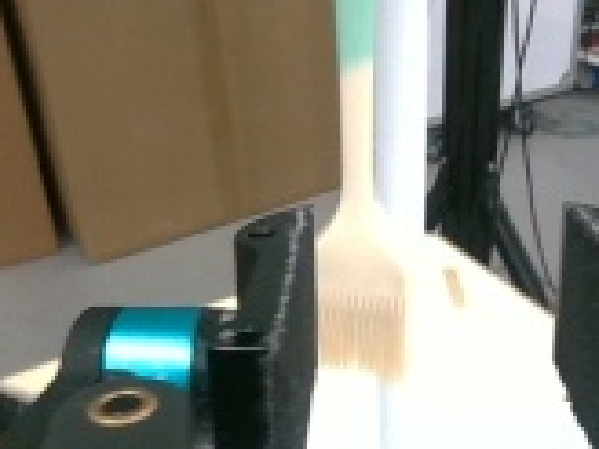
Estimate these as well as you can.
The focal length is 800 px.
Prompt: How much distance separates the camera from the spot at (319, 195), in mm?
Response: 2257 millimetres

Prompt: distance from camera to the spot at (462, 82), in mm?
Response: 1290 millimetres

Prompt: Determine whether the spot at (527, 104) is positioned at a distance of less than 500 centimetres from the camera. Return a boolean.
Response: true

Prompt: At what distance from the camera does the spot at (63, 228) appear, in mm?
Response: 2090 millimetres

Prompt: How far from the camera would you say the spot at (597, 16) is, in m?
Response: 2.835 metres

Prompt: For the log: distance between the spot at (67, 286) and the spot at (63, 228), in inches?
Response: 9.4 inches

